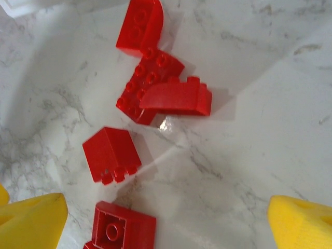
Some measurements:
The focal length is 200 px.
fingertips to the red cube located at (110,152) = 89 millimeters
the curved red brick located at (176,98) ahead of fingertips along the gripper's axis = 69 millimeters
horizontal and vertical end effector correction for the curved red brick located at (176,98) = 6 millimeters to the right and 29 millimeters up
